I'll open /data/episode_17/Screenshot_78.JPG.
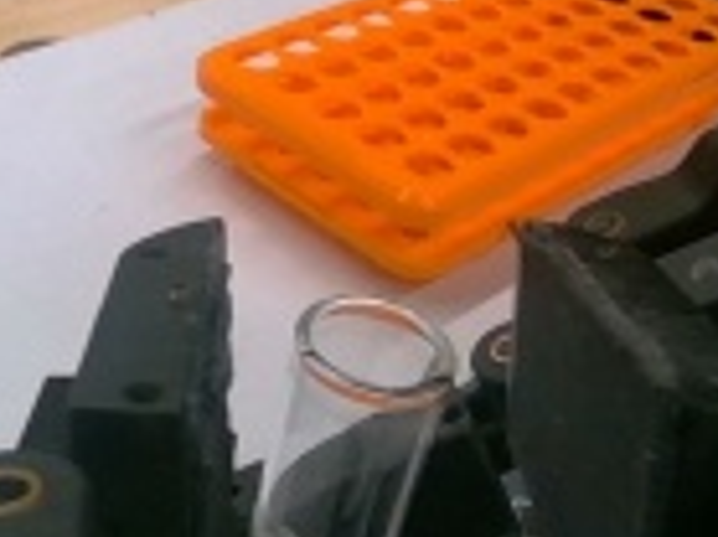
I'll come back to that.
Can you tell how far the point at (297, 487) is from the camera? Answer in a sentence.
The point at (297, 487) lies at roughly 0.116 metres from the camera.
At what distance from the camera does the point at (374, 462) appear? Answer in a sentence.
The distance between the lens and the point at (374, 462) is 0.112 metres.
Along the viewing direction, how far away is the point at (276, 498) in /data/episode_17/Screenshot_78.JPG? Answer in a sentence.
By my estimate, the point at (276, 498) in /data/episode_17/Screenshot_78.JPG is 0.118 metres from the camera.
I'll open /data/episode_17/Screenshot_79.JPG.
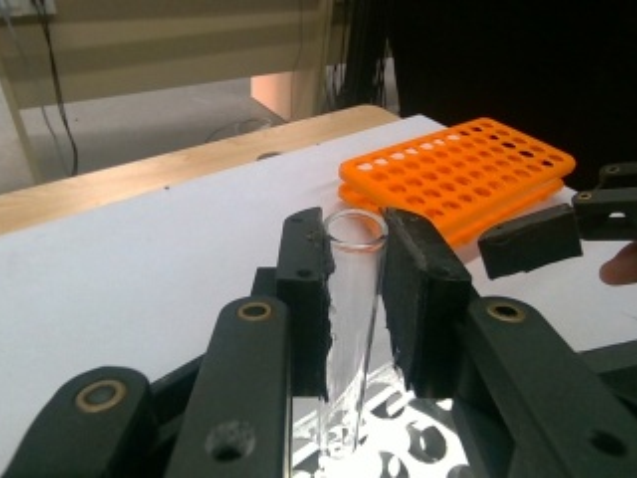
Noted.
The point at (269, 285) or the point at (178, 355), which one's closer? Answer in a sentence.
In the depth comparison of the point at (178, 355) and the point at (269, 285), the closer one is the point at (269, 285).
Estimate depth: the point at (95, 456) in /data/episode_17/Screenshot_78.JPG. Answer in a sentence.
The point at (95, 456) in /data/episode_17/Screenshot_78.JPG is at a depth of 0.080 metres.
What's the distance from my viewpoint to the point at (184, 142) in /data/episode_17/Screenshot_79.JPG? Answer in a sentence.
The distance between the lens and the point at (184, 142) in /data/episode_17/Screenshot_79.JPG is 1.916 metres.
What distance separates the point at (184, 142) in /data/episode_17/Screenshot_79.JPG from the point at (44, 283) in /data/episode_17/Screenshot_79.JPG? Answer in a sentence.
A straight line from the point at (184, 142) in /data/episode_17/Screenshot_79.JPG to the point at (44, 283) in /data/episode_17/Screenshot_79.JPG would be 1.707 metres long.
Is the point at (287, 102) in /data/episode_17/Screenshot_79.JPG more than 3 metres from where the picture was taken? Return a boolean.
false
